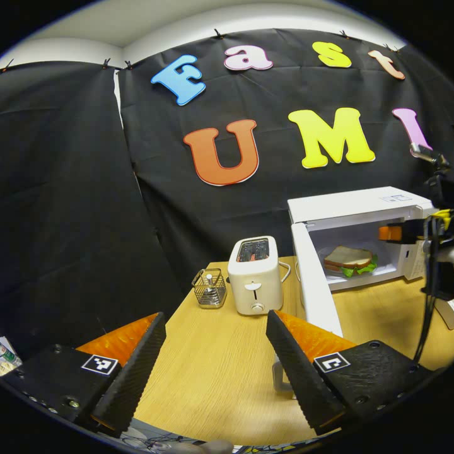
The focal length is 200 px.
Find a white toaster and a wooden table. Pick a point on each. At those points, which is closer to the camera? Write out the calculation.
White toaster: pixel (255, 274), depth ≈ 40.7 cm
Wooden table: pixel (208, 378), depth ≈ 29.1 cm
Comparison: 29.1 < 40.7
Closer to the camera: wooden table
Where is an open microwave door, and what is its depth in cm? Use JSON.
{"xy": [315, 284], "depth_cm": 19.5}
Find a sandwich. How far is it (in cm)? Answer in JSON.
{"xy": [350, 260], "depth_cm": 45.0}
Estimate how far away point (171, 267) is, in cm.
89.4
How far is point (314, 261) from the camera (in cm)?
24.1
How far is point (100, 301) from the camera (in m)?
0.608
